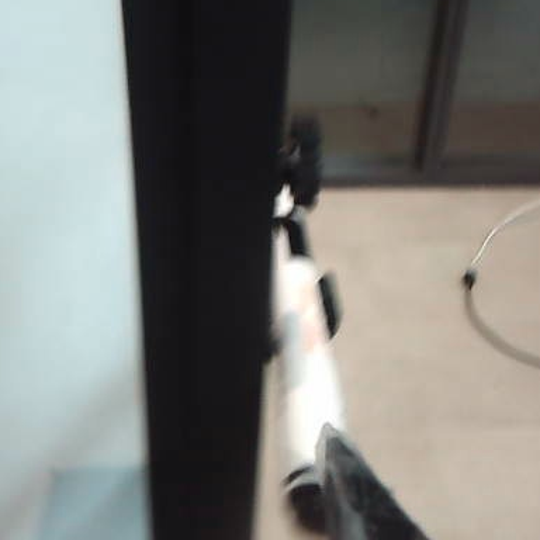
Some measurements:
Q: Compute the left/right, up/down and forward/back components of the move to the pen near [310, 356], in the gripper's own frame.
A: 4.0 cm right / 4.1 cm down / 6.0 cm forward
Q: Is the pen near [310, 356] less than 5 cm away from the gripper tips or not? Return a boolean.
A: False
